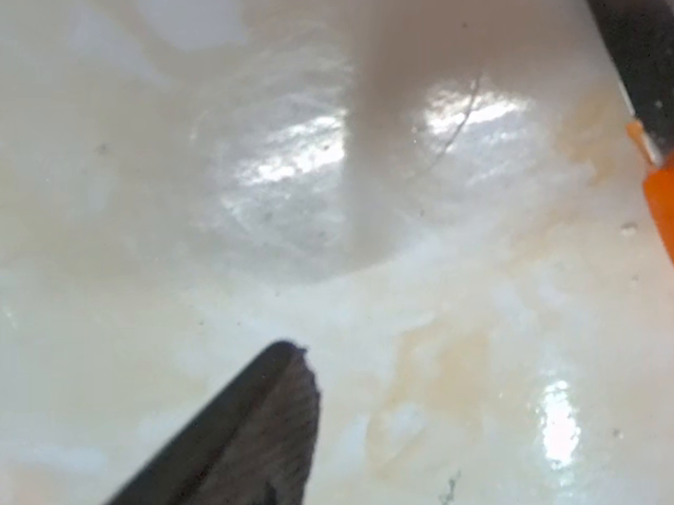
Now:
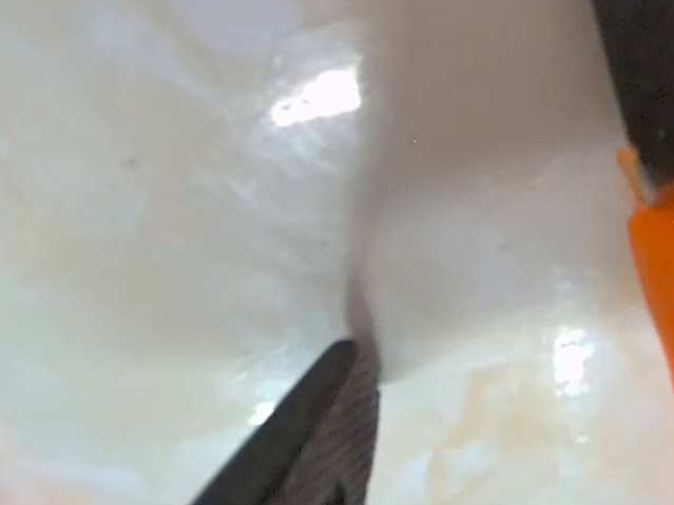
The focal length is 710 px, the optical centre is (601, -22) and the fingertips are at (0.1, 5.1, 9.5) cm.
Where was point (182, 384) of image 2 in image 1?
[144, 360]
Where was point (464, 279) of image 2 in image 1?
[401, 242]
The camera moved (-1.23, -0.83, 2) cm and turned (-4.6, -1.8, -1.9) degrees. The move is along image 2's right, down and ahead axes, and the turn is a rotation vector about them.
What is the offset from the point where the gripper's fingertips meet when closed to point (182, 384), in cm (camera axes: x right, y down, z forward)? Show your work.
In image 1: (144, 360)
Lens distortion: small
With the camera's turn undone = (144, 360) rotated by (4.6, 1.8, 1.9) degrees = (180, 269)
Shift in y = 269 - 384 = -115 px
Pixels from centre = 269 - (-22) = 291 px
Depth = (focal length * move down - pixels from centre * move ahead) / shift = (710 * (-0.83) - 291 * 2) / (-115) = (-589.3 - 582) / (-115) = -1171.3 / (-115) = 10.2 cm
Right of the camera ≈ -6.0 cm
Down from the camera ≈ 5.5 cm
Offset = (right, down, depth) - fingertips = (-6.0, 5.5, 10.2) - (0.1, 5.1, 9.5) = (-6.1, 0.4, 0.7) cm
Between the fingers? no
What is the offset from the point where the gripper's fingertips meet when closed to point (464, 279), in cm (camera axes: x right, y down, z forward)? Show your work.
In image 1: (401, 242)
Lens distortion: small
With the camera's turn undone = (401, 242) rotated by (4.6, 1.8, 1.9) degrees = (422, 171)
Shift in y = 171 - 279 = -108 px
Pixels from centre = 171 - (-22) = 193 px
Depth = (focal length * move down - pixels from centre * move ahead) / shift = (710 * (-0.83) - 193 * 2) / (-108) = (-589.3 - 386) / (-108) = -975.3 / (-108) = 9.0 cm
Right of the camera ≈ -1.7 cm
Down from the camera ≈ 3.6 cm
Offset = (right, down, depth) - fingertips = (-1.7, 3.6, 9.0) - (0.1, 5.1, 9.5) = (-1.8, -1.5, -0.5) cm
Between the fingers? maybe
